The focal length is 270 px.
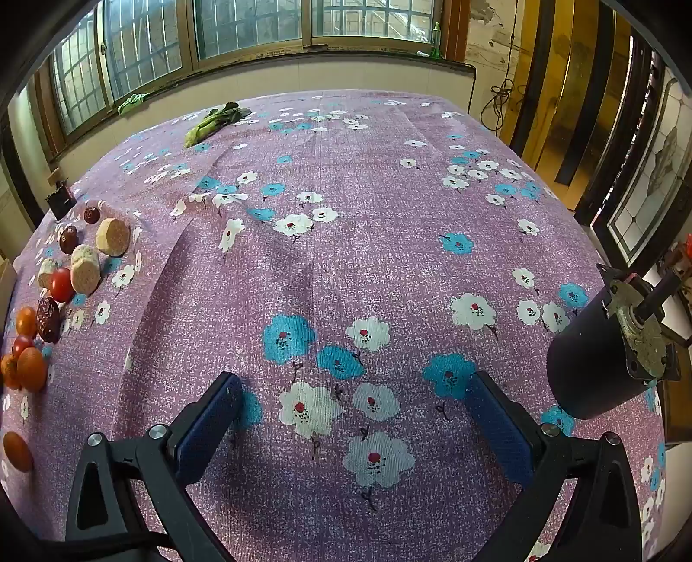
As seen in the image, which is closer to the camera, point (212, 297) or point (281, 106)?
point (212, 297)

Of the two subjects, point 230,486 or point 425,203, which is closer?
point 230,486

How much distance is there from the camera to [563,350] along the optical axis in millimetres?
106

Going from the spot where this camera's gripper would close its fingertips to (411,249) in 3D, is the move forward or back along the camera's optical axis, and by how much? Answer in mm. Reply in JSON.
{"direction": "forward", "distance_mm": 40}

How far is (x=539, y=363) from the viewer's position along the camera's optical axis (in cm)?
12.0

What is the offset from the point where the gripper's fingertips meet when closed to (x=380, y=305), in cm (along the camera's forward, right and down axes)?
(1.4, 1.4, -3.2)

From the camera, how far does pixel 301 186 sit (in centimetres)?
21.4

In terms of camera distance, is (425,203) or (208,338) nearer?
(208,338)

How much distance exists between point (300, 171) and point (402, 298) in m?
0.168

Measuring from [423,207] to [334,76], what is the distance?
3.789 ft

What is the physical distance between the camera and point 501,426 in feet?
0.244

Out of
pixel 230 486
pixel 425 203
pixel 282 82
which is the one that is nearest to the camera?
pixel 230 486

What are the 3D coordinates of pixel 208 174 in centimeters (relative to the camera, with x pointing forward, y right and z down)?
(23.3, -15.4, -13.2)

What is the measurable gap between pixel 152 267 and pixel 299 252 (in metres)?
0.115

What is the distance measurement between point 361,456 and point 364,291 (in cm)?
8.6

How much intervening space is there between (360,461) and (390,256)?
11.8cm

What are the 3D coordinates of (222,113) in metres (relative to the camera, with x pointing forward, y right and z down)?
(0.344, -0.229, -0.324)

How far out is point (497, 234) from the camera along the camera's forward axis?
0.604ft

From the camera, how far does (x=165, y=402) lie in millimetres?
101

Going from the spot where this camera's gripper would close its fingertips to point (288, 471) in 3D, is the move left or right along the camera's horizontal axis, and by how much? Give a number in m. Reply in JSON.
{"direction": "left", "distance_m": 0.028}

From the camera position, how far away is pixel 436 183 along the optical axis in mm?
222

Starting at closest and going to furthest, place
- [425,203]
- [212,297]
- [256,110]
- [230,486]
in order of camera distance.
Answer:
[230,486] → [212,297] → [425,203] → [256,110]

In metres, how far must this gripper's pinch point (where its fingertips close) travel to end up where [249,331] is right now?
0.058

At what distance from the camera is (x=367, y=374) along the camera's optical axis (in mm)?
120

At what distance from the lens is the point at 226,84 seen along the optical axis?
0.844m

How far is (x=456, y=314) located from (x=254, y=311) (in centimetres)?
11.0

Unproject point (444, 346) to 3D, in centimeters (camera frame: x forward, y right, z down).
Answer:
(12.8, 4.6, 2.5)
